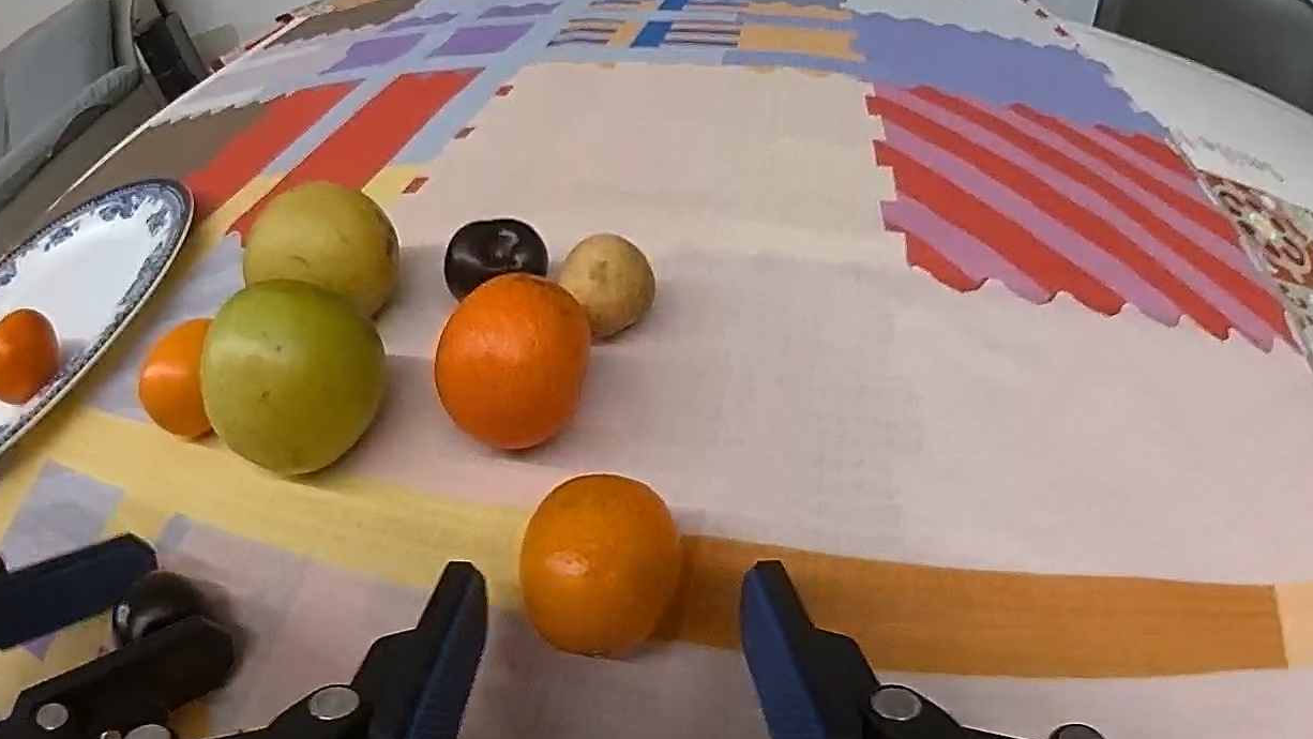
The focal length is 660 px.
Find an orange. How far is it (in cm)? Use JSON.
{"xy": [516, 346], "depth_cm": 13.6}
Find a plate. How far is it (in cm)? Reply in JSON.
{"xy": [88, 269], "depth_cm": 25.6}
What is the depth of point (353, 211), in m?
0.17
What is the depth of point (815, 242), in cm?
20.6
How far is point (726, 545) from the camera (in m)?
0.14
